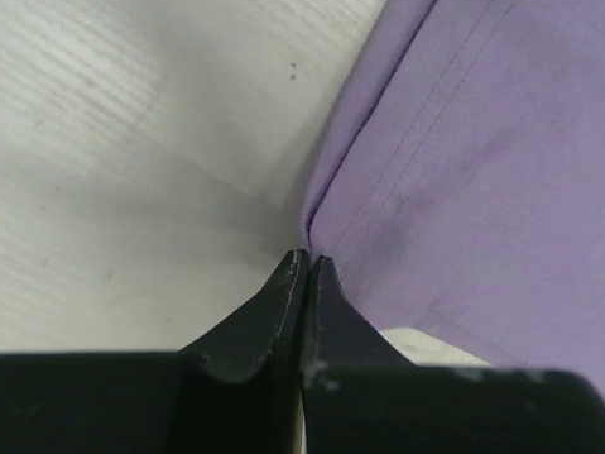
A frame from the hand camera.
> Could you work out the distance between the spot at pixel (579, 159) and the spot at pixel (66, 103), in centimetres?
15.7 centimetres.
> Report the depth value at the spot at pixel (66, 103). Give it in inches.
5.0 inches.
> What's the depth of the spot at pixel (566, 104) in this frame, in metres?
0.150 metres.
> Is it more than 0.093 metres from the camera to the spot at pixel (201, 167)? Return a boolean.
True
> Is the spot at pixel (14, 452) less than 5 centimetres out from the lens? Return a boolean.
True
